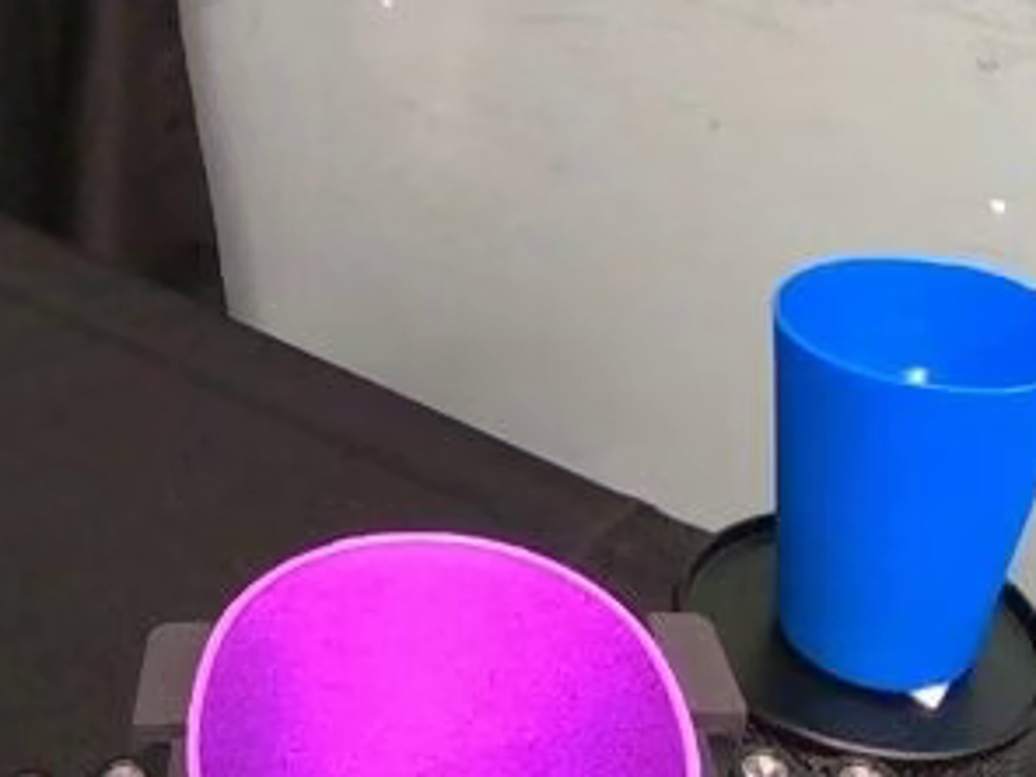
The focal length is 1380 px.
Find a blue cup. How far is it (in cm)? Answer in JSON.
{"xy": [904, 554], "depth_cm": 28.2}
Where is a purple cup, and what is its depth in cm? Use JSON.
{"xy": [439, 754], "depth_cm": 16.7}
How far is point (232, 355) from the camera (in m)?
0.635
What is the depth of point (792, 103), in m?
0.728
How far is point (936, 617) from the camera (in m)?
0.289
